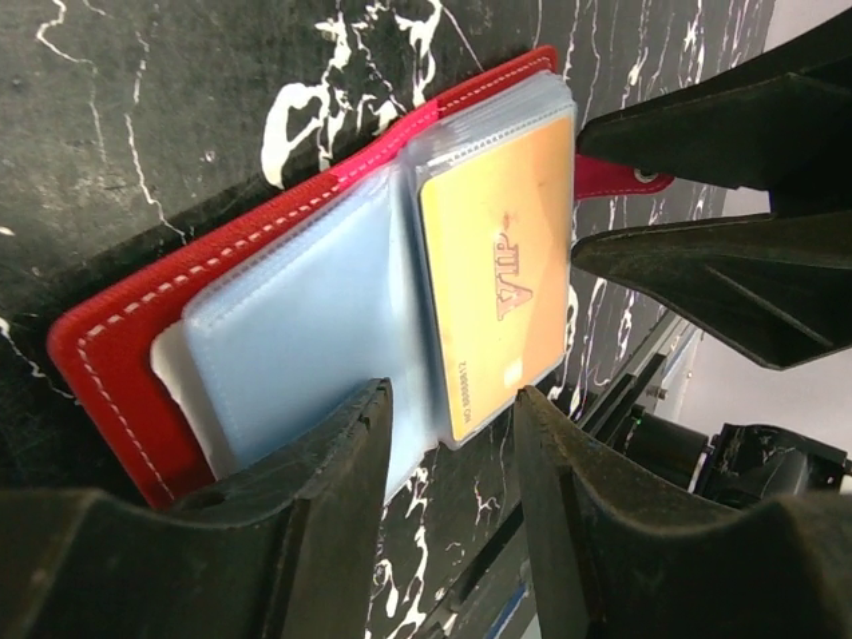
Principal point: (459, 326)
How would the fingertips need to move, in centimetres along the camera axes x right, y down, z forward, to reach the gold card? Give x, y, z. [1.3, -5.0, -0.2]
